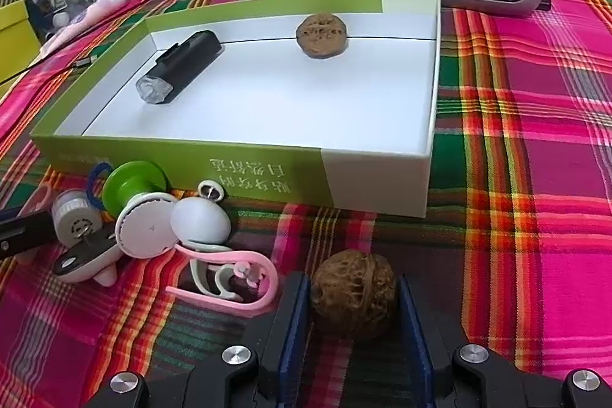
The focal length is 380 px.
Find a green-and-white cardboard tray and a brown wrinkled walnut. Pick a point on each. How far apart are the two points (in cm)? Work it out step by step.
Green-and-white cardboard tray: at (272, 121), depth ≈ 19.7 cm
Brown wrinkled walnut: at (323, 36), depth ≈ 21.6 cm
Offset across the image ≈ 6.2 cm
Depth offset = 21.6 - 19.7 = 1.9 cm
Distance = sqrt(offset across the image^2 + depth offset^2) = sqrt(6.2^2 + 1.9^2) = 6.5 cm
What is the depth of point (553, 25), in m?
0.24
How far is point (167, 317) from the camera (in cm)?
13.2
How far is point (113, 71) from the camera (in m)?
0.24
